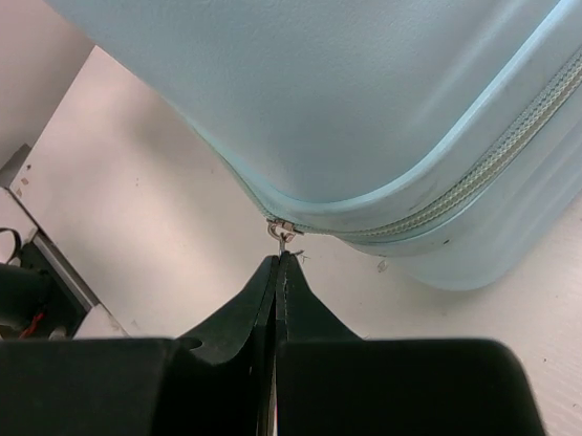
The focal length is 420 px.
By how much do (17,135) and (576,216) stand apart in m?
0.801

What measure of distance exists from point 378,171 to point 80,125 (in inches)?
22.30

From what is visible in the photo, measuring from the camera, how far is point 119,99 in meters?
0.536

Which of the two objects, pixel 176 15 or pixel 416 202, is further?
pixel 416 202

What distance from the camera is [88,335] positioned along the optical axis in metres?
0.394

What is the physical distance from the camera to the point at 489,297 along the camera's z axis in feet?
0.703

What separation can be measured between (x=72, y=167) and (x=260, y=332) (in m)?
0.541

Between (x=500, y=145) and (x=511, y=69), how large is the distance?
2.3 centimetres

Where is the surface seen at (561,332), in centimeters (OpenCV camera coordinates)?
(12.7, 5.4, 19.2)

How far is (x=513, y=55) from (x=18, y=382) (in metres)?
0.125

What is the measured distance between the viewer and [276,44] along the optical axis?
0.310 ft

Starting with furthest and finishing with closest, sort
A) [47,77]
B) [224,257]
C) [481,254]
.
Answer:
[47,77], [224,257], [481,254]

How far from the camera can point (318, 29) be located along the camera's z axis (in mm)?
93

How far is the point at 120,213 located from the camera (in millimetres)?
439

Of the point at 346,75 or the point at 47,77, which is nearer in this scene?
the point at 346,75

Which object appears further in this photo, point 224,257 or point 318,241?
point 224,257

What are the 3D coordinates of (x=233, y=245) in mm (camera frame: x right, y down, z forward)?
(-46, 21, 332)

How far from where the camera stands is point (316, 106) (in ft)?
0.341

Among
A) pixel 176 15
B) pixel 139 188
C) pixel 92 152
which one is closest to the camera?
pixel 176 15

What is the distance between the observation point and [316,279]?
27.8 centimetres

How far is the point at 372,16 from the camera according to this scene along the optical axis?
9.4cm

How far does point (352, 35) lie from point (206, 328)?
2.87 inches

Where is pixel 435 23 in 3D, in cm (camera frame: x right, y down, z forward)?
(3.5, -4.7, 9.8)
